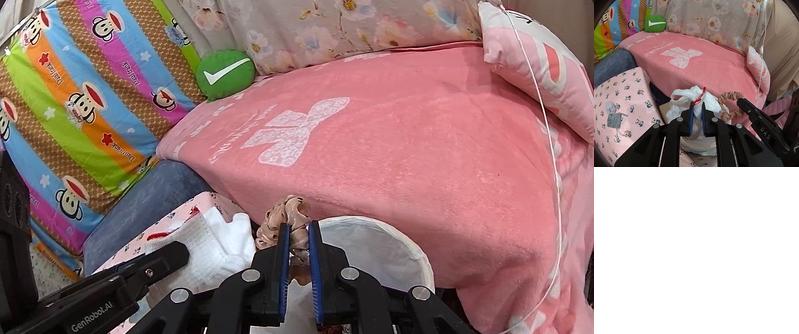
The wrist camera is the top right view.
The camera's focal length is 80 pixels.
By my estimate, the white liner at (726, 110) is 32 cm from the camera.
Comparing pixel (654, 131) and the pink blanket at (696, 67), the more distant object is the pink blanket at (696, 67).
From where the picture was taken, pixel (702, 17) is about 64 cm away.
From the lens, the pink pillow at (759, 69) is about 45 cm away.
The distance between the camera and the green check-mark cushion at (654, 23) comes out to 74 cm.
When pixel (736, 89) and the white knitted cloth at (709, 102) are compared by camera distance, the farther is pixel (736, 89).
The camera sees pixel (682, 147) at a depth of 21 cm.
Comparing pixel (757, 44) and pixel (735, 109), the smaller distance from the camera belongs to pixel (735, 109).
